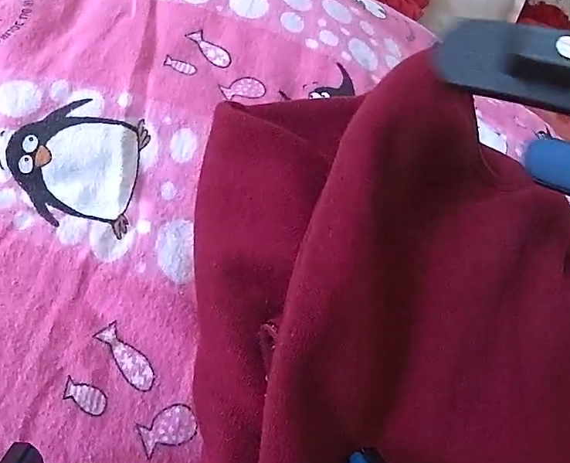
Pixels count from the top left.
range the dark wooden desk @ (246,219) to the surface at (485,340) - Not in the image
the surface at (250,54) ↔ the dark red garment @ (469,372) distance - 155 millimeters
the surface at (359,422) depth value - 116 millimeters
